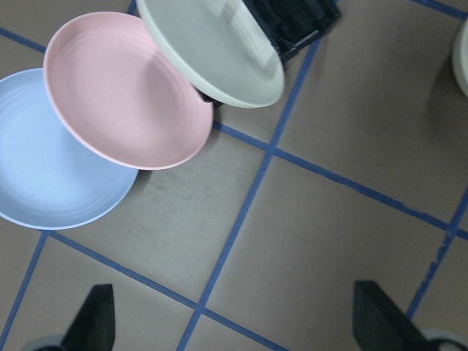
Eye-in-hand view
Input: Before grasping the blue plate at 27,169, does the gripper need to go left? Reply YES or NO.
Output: YES.
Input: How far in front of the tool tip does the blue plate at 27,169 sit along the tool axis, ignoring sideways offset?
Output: Approx. 325 millimeters.
